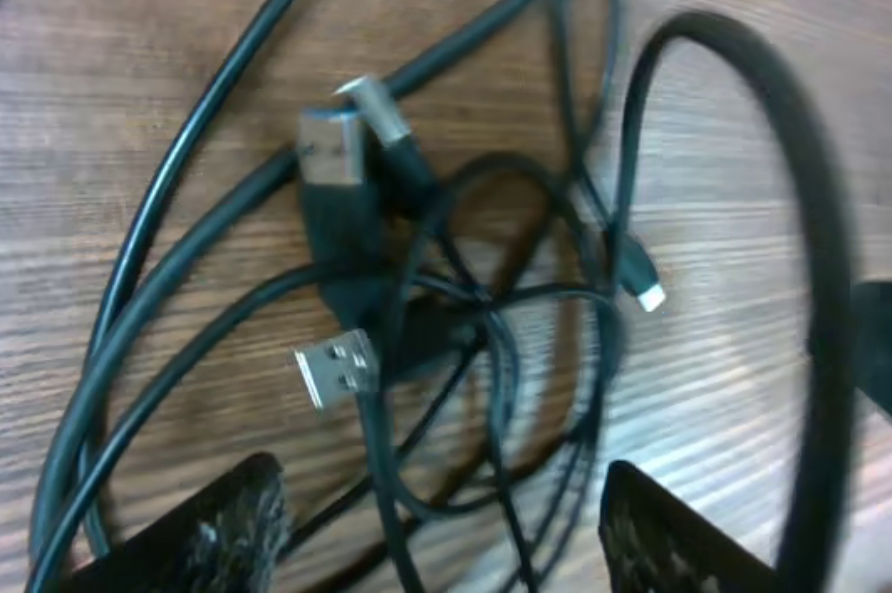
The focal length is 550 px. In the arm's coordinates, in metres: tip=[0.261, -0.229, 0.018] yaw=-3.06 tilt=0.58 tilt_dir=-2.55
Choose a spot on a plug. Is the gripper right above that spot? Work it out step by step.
Plug: pixel (336, 367)
Where the gripper would land: (380, 425)
Offset right in the picture ≈ -0.013 m
Offset up in the picture ≈ 0.019 m
Picture right, in the arm's axes = (cos(yaw), sin(yaw)) = (cos(-3.06), sin(-3.06)) = (-0.997, -0.082)
Picture up, in the arm's axes = (-sin(yaw), cos(yaw)) = (0.082, -0.997)
Move = offset right × picture right + offset up × picture up = -0.013 × (-0.997, -0.082) + 0.019 × (0.082, -0.997) = (0.015, -0.018) m
Goal = tip + move = (0.261, -0.229) + (0.015, -0.018) = (0.276, -0.247) m
Length of the move = √(0.015² + (-0.018)²) = 0.023 m
Lined up (within 0.02 m)? 0.023 ≥ 0.02, so no
